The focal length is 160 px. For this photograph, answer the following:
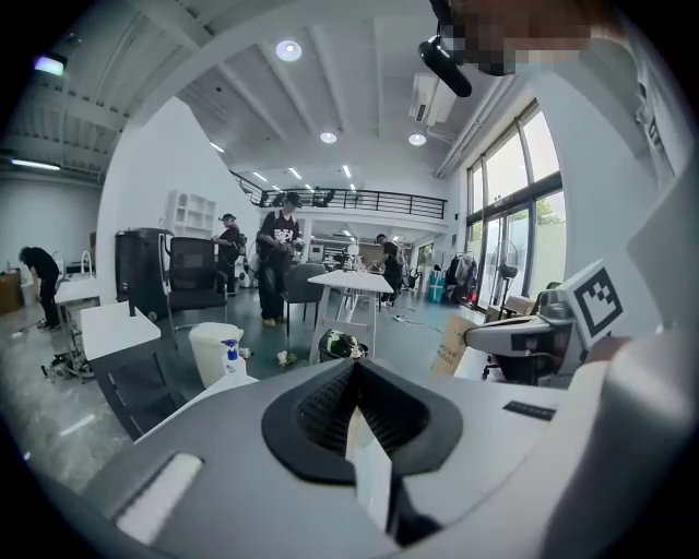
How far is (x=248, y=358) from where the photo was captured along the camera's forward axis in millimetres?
1152

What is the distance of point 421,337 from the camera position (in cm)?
200.9

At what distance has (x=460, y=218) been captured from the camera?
4376 millimetres

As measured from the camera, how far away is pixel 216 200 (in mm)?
2815

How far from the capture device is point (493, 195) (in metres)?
3.142

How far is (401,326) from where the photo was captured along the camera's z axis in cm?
232.8

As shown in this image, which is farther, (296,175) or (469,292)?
(296,175)

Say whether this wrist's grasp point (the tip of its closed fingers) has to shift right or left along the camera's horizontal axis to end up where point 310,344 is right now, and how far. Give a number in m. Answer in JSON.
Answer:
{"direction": "left", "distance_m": 0.424}

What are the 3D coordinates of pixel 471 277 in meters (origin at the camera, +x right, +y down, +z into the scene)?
(2.996, -0.004, 3.608)

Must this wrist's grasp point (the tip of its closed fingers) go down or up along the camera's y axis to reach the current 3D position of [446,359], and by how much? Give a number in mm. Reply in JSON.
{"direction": "down", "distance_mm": 57}

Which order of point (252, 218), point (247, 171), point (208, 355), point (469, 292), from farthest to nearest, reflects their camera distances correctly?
point (247, 171) → point (252, 218) → point (469, 292) → point (208, 355)

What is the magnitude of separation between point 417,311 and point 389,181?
15.473ft

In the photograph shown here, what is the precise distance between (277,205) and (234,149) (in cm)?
345.6

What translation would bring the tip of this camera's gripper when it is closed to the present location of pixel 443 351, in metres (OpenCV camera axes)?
(0.119, 0.048, 0.090)

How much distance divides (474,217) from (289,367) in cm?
546.4

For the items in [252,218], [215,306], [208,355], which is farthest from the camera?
[252,218]

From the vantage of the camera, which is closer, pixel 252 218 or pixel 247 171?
pixel 252 218

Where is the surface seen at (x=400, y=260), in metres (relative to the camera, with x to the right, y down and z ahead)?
(0.935, -0.339, 3.082)

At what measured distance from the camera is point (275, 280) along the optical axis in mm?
1839

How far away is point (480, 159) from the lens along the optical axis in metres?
3.472

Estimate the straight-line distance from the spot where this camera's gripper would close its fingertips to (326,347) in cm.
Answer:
127.6

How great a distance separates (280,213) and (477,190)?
542.5cm

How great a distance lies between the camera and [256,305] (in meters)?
2.441

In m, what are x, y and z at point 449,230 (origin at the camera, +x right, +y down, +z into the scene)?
(3.315, -1.601, 5.008)

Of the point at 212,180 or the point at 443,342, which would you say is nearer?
the point at 443,342

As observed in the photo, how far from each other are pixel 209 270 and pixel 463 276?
16.156 ft

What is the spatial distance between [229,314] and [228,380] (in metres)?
1.957
